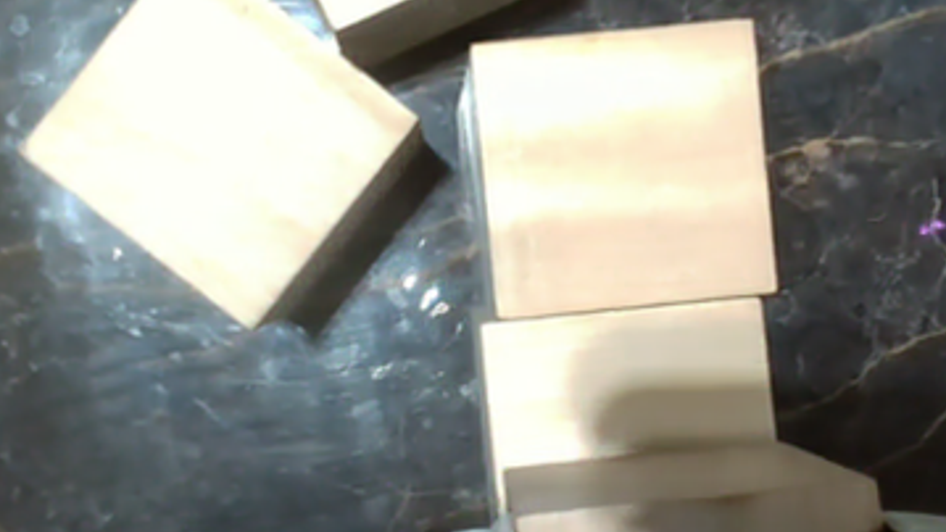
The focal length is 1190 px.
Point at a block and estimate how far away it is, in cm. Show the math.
Position in the image: (230, 143)
Opposite edges: (104, 44), (346, 235)
Size in the image = √((346 - 104)² + (235 - 44)²) = 308 px
True size ≈ 6.3 cm
Distance = focal length · true size / size in the image = 1190 · 6.3 / 308 = 24.3 cm
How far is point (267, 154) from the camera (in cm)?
24.8
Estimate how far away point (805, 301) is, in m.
0.311
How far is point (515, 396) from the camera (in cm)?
25.0
